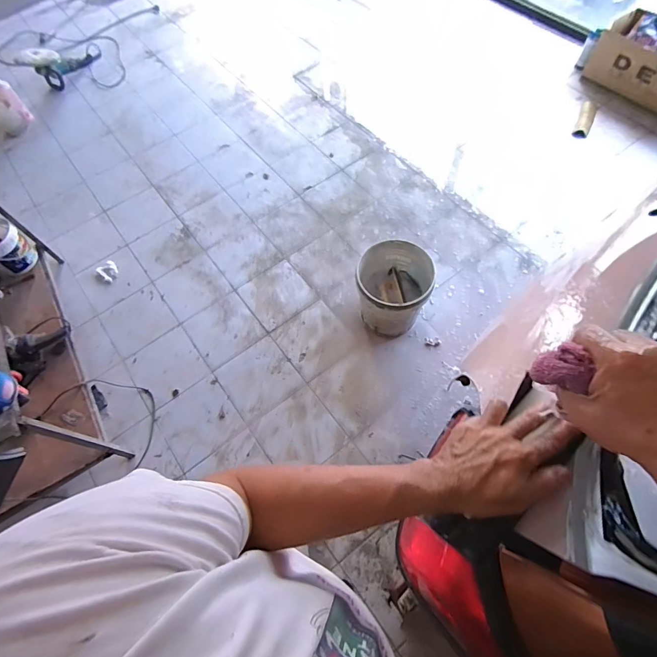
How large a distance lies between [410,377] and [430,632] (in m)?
1.15

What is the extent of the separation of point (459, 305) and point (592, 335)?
1457 mm

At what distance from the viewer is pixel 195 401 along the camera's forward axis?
158.5cm

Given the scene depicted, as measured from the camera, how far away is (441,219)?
1941 mm

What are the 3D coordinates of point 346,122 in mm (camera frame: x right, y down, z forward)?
(105, -1250, 2321)

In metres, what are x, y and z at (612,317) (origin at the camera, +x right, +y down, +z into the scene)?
(0.371, -0.014, 0.500)

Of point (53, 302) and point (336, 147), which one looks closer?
point (53, 302)

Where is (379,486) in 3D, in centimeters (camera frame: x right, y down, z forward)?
(5.4, 16.9, 40.2)

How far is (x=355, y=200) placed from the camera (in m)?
2.02

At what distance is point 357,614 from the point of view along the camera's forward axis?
0.40 m

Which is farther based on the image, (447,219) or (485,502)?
(447,219)

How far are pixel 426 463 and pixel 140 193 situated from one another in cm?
225.8

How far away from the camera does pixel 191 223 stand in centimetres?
197.2

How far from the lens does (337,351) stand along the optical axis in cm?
164.0

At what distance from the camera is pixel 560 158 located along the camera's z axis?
2.10 meters

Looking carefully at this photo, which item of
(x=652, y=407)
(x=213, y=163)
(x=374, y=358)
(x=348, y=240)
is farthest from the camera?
(x=213, y=163)

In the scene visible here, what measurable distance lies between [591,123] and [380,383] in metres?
1.94

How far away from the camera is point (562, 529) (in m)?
0.39

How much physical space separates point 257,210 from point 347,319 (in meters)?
0.81

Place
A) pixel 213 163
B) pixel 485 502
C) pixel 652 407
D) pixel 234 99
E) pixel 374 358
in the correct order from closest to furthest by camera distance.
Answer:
1. pixel 652 407
2. pixel 485 502
3. pixel 374 358
4. pixel 213 163
5. pixel 234 99

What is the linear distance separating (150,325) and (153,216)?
662mm

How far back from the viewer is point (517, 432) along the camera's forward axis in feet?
1.38

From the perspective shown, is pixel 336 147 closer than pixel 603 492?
No
